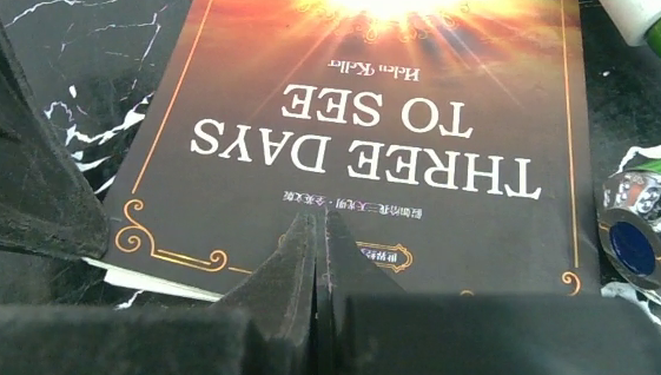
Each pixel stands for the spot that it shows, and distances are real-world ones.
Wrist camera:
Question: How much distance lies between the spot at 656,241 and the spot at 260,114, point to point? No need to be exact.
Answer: 12 cm

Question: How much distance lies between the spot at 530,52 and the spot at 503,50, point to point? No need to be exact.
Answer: 1 cm

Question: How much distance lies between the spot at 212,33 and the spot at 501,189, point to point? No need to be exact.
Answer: 12 cm

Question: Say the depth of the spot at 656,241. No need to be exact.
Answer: 13 cm

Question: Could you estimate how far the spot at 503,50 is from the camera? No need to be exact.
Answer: 18 cm

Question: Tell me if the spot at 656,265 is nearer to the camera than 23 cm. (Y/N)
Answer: Y

